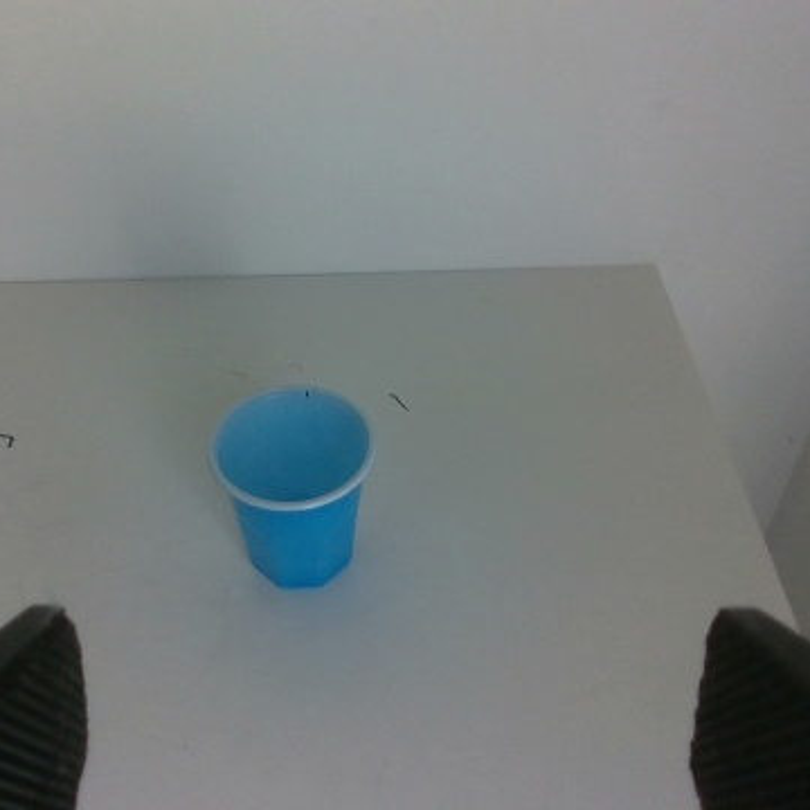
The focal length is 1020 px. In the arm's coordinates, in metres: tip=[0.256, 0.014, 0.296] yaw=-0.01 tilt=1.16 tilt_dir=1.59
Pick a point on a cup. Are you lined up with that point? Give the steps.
Cup: pixel (293, 437)
Going straight down, the gripper lands: below the image
Error right in the image: about -0.044 m
Error up in the image: about 0.261 m
Image right, in the arm's axes = (cos(yaw), sin(yaw)) = (cos(-0.01), sin(-0.01)) = (1.000, -0.010)
Image up, in the arm's axes = (-sin(yaw), cos(yaw)) = (0.010, 1.000)
Move = error right * image right + error up * image up = -0.044 * (1.000, -0.010) + 0.261 * (0.010, 1.000) = (-0.041, 0.261) m
Goal = tip + move = (0.256, 0.014) + (-0.041, 0.261) = (0.215, 0.275) m
Distance to move = sqrt((-0.041)^2 + 0.261^2) = 0.264 m
Lined up (within 0.02 m)? 0.264 >= 0.02, so no
